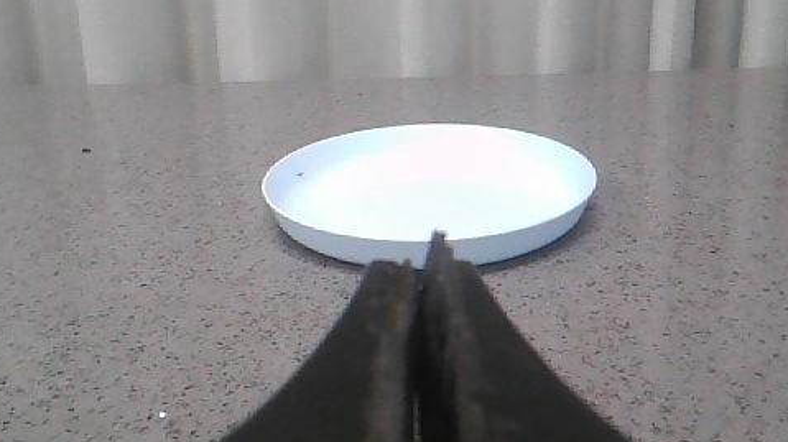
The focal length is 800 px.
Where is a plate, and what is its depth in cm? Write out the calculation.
Position in the image: (362, 196)
Edge pixels: (265, 198), (594, 190)
Size in the image = √((594 − 265)² + (198 − 190)²) = 329 px
Physical size ≈ 17.6 cm
Depth = focal length × physical size / size in the image = 800 × 17.6 / 329 = 42.8 cm
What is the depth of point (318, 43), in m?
0.785
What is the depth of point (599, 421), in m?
0.077
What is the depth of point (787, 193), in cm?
46.1
